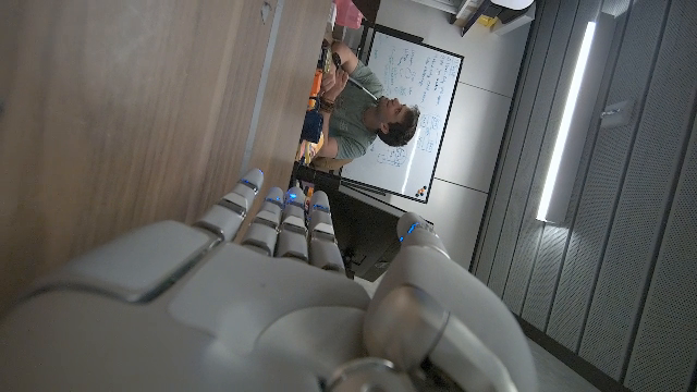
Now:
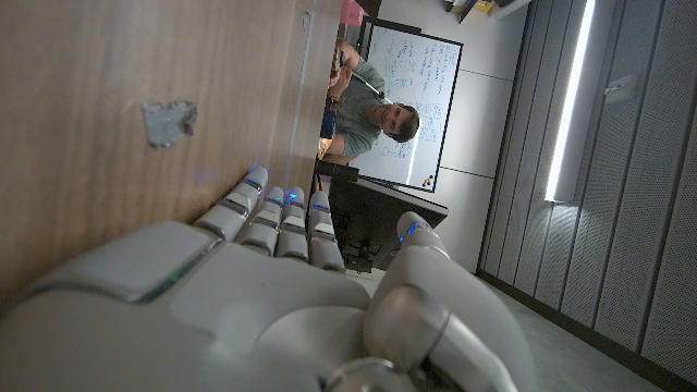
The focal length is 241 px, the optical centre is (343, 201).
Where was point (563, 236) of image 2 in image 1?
[552, 258]
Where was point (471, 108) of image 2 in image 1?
[468, 121]
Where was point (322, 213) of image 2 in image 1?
on the gripper
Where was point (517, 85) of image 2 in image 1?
[516, 102]
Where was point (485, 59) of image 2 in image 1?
[485, 73]
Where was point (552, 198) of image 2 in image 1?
[544, 218]
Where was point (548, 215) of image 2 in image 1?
[538, 235]
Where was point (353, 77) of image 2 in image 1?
[348, 81]
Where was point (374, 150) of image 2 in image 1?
[368, 156]
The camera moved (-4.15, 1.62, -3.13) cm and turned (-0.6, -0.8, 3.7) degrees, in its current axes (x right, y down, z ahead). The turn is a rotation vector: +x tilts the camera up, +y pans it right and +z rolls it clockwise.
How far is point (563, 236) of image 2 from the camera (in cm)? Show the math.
In image 1: (552, 258)
Lens distortion: small
Without the rotation = (552, 258) rotated by (0.6, 0.8, -3.7) degrees = (561, 242)
Shift in y = 242 - 236 = 6 px, too small to triangulate
Depth by eye: about 159.9 cm
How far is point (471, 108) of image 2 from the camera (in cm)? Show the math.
In image 1: (468, 121)
Lens distortion: small
Without the rotation = (468, 121) rotated by (0.6, 0.8, -3.7) degrees = (467, 109)
Shift in x = 467 - 471 = -4 px, too small to triangulate
Depth by eye: about 233.9 cm
